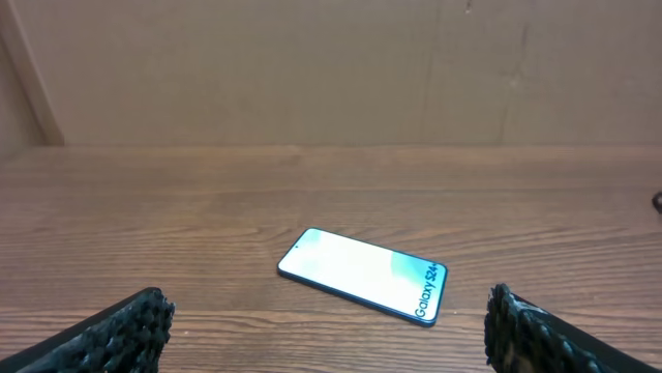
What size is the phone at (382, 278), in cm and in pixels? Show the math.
True size ≈ 15.6 cm
Edge pixels: (290, 248), (441, 298)
Size in the image = sqrt((441 - 290)^2 + (298 - 248)^2) = 159 px
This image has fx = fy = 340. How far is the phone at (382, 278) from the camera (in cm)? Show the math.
Depth = focal length * true size / size in the image = 340 * 15.6 / 159 = 33.4 cm
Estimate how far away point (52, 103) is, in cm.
59.6
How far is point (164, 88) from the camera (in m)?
0.581
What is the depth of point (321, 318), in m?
0.293
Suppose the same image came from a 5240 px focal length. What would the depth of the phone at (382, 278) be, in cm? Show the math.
Depth = focal length * true size / size in the image = 5240 * 15.6 / 159 = 514.1 cm
